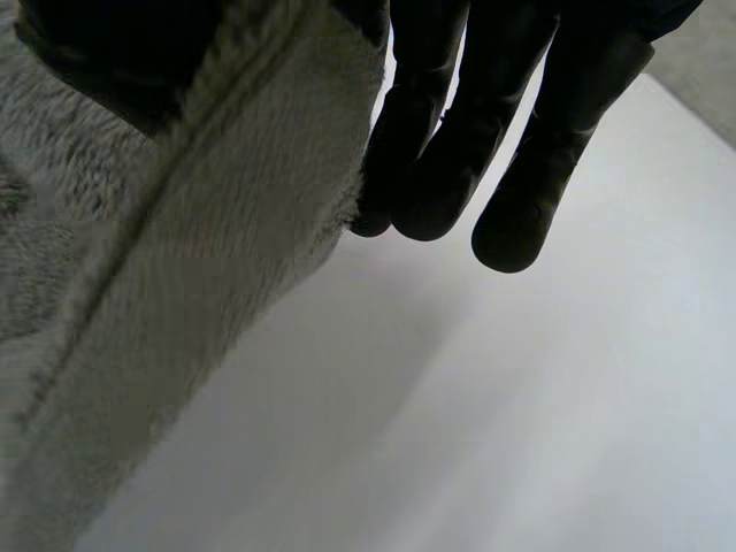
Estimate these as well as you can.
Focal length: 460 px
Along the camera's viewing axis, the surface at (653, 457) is 254 millimetres out.
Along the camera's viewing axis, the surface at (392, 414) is 212 millimetres out.
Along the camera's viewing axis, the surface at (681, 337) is 317 millimetres out.
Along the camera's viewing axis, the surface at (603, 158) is 408 millimetres out.
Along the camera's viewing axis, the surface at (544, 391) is 248 millimetres out.
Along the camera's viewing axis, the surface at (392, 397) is 217 millimetres out.
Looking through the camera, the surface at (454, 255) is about 280 millimetres away.
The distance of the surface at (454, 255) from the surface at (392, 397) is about 104 millimetres.
